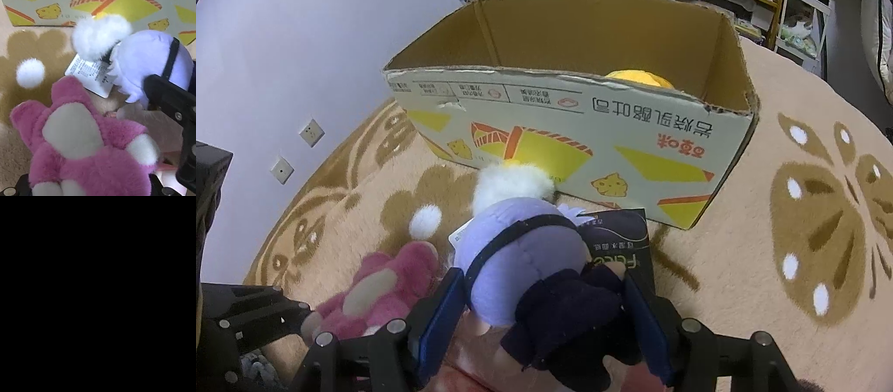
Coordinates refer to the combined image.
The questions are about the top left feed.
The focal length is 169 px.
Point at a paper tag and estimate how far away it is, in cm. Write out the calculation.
Position in the image: (90, 74)
Edge pixels: (71, 61), (113, 85)
Apparent size = √((113 − 71)² + (85 − 61)²) = 48 px
Real size ≈ 5.2 cm
Distance = focal length × real size / apparent size = 169 × 5.2 / 48 = 18.3 cm
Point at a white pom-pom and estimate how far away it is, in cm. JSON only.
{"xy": [30, 73], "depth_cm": 17.2}
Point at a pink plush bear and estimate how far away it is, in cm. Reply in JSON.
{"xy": [90, 156], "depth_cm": 8.3}
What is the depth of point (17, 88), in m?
0.166
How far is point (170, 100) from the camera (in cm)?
9.1
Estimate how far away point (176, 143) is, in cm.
16.3
